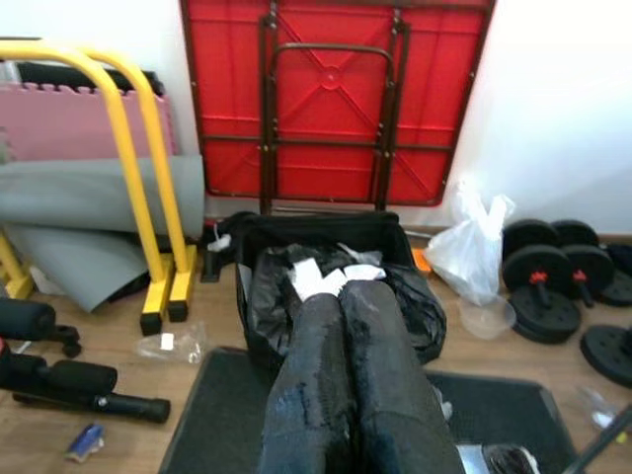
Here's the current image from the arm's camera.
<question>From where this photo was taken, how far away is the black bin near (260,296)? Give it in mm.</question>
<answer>988 mm</answer>
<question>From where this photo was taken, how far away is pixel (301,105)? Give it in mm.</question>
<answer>1254 mm</answer>
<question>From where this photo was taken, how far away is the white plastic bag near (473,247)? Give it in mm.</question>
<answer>1350 mm</answer>
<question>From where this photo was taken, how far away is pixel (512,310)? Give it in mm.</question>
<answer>1264 mm</answer>
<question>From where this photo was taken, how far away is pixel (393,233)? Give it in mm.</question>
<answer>1186 mm</answer>
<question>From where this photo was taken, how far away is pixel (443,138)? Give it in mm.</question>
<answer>1320 mm</answer>
